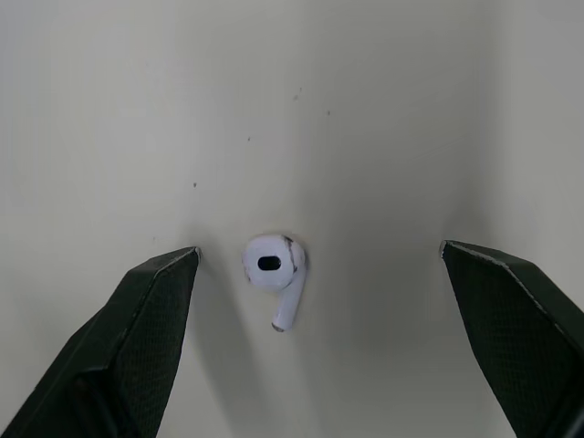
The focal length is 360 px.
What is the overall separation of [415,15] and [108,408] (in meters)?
0.10

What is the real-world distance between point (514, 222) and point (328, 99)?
62 mm

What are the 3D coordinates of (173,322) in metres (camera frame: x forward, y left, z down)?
(0.083, 0.028, 0.024)

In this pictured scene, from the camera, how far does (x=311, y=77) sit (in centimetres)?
8.7

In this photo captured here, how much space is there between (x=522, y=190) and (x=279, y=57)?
0.07 metres

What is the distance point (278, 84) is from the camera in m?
0.09

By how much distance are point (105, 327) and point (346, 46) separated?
0.08 meters

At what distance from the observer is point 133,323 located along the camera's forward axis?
0.06 metres

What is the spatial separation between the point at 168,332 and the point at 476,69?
3.76 inches

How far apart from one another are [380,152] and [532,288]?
0.05 meters

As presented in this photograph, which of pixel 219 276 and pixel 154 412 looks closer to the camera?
pixel 154 412

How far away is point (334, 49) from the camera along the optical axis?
85 millimetres

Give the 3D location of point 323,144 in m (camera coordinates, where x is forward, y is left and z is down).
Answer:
(0.092, -0.008, -0.020)

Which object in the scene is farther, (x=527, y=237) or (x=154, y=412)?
(x=527, y=237)

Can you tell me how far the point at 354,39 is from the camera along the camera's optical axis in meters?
0.08

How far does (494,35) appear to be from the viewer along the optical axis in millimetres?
84

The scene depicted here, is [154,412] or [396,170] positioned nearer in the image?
[154,412]

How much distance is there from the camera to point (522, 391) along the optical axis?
2.72 inches

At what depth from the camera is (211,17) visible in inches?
3.27

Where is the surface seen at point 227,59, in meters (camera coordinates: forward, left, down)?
(0.086, 0.016, -0.039)

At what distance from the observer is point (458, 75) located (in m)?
0.09
